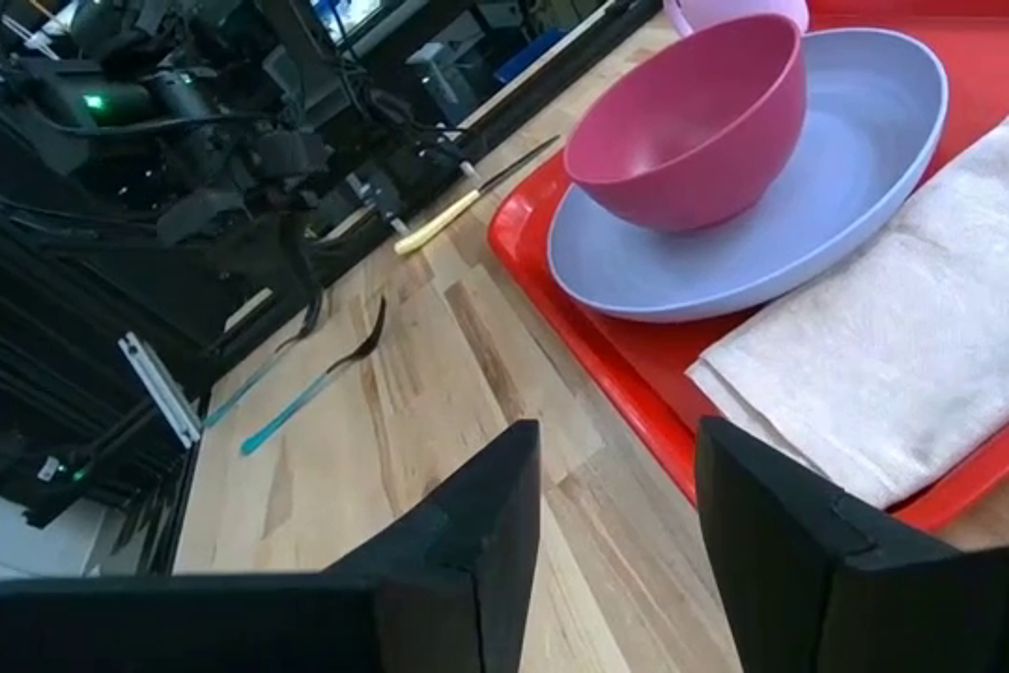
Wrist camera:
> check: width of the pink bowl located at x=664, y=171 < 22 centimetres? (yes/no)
yes
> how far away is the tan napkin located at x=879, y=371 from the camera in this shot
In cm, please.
26.0 centimetres
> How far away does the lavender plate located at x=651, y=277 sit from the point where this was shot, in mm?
386 millimetres
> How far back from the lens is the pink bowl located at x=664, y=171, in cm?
31.2 centimetres
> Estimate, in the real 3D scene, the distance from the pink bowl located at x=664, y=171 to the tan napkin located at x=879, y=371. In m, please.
0.141 metres
